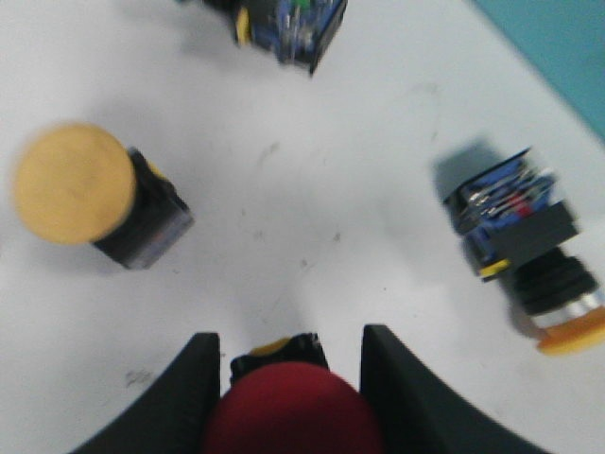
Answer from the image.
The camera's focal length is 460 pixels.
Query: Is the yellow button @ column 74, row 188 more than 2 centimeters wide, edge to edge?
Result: yes
